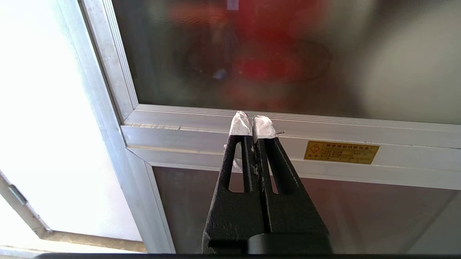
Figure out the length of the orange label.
9.7 centimetres
